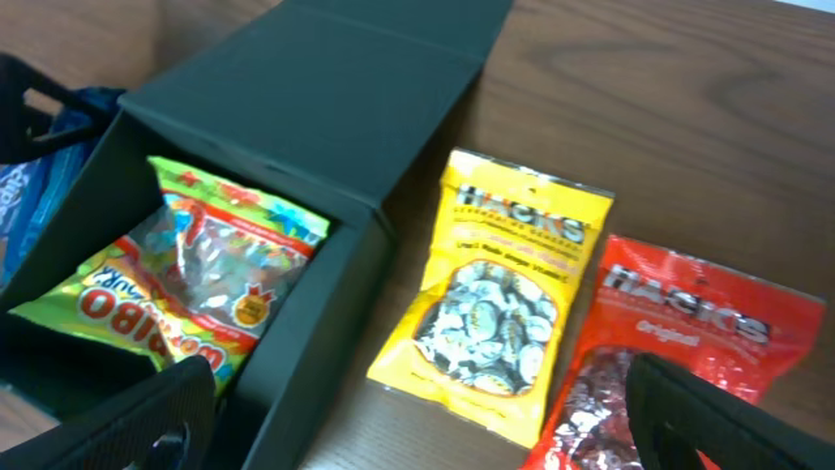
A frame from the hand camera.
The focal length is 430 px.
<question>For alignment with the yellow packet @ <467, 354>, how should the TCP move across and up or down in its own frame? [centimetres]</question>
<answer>right 3.2; down 10.6</answer>
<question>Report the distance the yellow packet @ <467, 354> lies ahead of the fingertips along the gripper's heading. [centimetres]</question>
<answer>13.5</answer>
